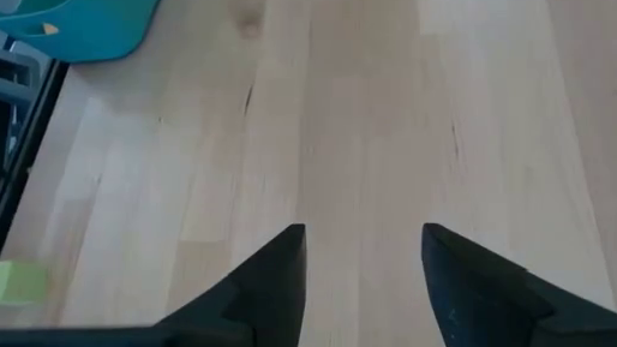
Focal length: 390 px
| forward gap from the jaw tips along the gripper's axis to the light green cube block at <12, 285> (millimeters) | 149 |
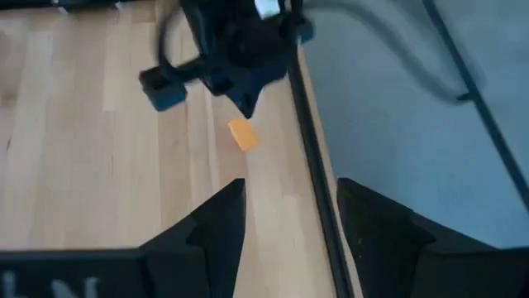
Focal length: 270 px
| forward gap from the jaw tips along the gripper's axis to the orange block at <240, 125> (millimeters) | 346 |
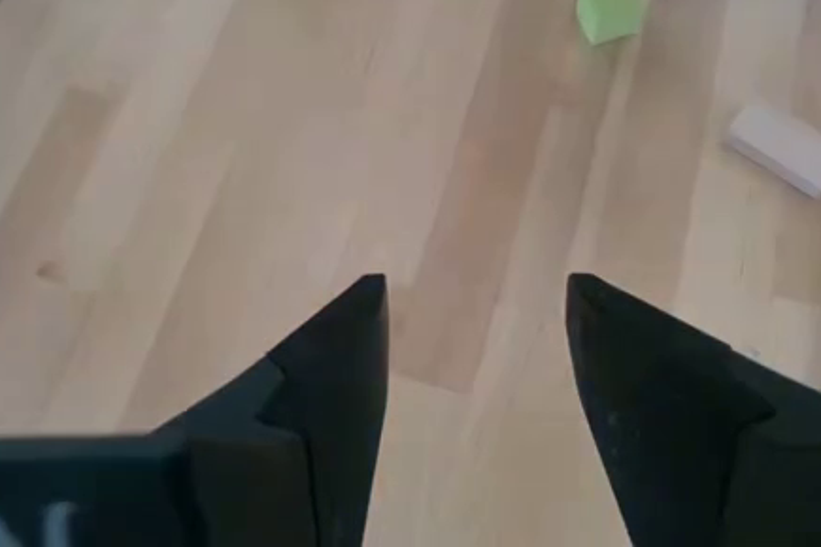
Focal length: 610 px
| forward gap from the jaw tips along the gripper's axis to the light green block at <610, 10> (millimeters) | 316 |
